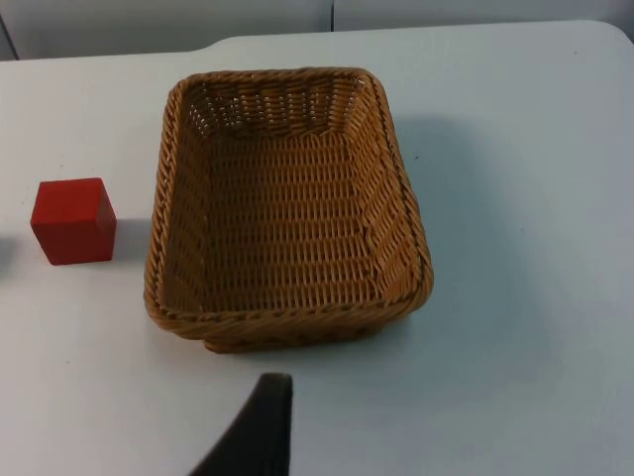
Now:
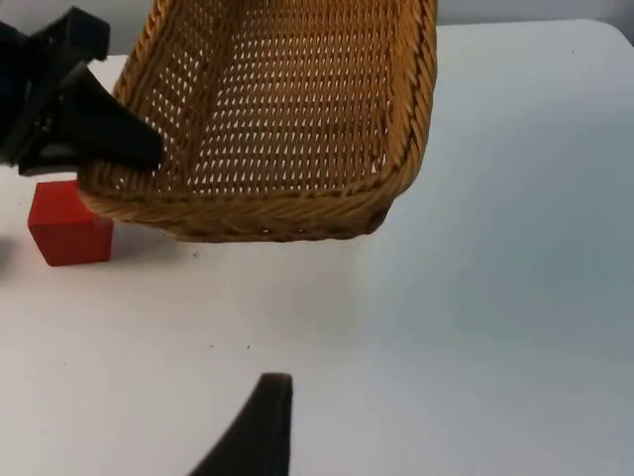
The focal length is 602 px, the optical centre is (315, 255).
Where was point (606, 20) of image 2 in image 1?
[609, 20]
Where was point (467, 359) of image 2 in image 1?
[469, 360]
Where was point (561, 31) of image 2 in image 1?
[563, 32]
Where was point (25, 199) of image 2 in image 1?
[27, 199]
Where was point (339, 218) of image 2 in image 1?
moved
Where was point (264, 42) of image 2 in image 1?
moved
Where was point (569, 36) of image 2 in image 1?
[571, 37]
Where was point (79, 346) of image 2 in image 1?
[81, 346]
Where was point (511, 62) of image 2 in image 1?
[513, 64]
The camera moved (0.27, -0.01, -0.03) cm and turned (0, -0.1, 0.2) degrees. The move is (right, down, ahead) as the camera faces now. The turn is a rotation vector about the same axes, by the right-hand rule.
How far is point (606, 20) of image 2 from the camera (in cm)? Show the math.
Match in image 1: (609, 20)
Lens distortion: small
Corrected for the turn = (609, 20) rotated by (0, 0.1, -0.2) degrees = (609, 19)
Parallax in x = 609 - 606 = 3 px, too small to triangulate
Estimated depth ~ 80.9 cm
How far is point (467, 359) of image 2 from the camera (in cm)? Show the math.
Match in image 1: (469, 360)
Lens distortion: small
Corrected for the turn = (469, 360) rotated by (0, 0.1, -0.2) degrees = (470, 360)
Parallax in x = 470 - 467 = 3 px, too small to triangulate
Estimated depth ~ 45.1 cm
